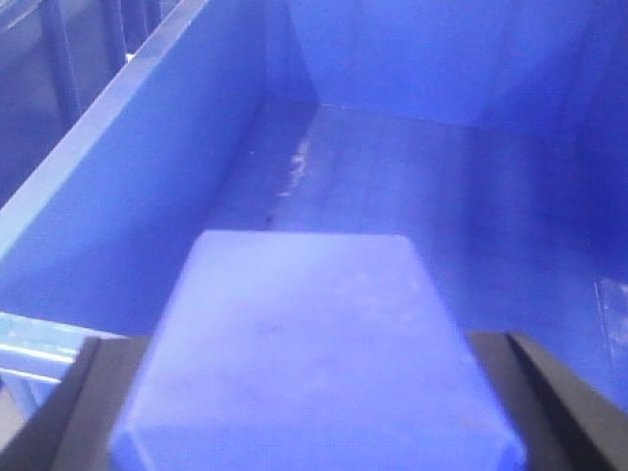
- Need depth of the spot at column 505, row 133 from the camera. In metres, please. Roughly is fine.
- Depth: 0.65 metres.
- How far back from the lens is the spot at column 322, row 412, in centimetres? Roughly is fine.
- 7 centimetres.
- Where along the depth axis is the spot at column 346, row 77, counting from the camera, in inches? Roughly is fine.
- Maybe 26 inches.
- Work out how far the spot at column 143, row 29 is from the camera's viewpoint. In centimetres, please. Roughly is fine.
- I'd say 70 centimetres.
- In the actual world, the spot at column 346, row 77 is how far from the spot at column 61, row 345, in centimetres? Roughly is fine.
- The distance is about 45 centimetres.
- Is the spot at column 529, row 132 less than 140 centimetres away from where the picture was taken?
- yes
